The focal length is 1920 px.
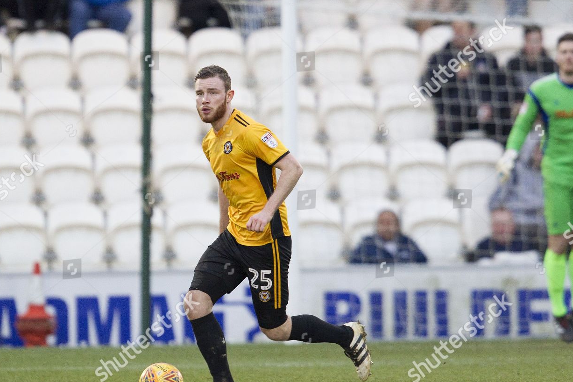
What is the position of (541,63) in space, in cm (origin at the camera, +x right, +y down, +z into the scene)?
(262, -131, 1964)

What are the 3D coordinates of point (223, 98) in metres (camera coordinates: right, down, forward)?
(-0.32, -0.47, 9.71)

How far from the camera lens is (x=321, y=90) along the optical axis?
2100cm

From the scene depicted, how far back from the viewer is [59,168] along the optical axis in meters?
20.0

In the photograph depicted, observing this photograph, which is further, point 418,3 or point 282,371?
point 418,3

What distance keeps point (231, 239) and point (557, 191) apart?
6.07 m

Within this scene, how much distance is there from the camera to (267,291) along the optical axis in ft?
32.6

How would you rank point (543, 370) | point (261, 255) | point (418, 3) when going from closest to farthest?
point (261, 255) < point (543, 370) < point (418, 3)

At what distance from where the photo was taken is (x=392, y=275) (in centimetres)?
1766

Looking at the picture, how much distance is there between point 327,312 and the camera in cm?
1774

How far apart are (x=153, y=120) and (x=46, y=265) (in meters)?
2.89

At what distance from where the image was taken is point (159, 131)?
21.1m

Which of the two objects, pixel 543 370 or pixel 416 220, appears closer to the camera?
pixel 543 370

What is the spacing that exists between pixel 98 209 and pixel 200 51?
324cm

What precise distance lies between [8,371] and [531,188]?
7630 millimetres

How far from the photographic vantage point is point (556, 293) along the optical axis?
15482 mm

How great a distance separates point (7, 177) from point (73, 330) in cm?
273

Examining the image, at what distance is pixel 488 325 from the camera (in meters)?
18.1

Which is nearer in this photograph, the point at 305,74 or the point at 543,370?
the point at 543,370

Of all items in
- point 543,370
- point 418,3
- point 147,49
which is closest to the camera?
point 543,370

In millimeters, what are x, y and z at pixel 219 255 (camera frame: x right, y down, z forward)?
(-348, 337, 9972)

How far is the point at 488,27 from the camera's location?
21.3 meters

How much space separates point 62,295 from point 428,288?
3373 mm
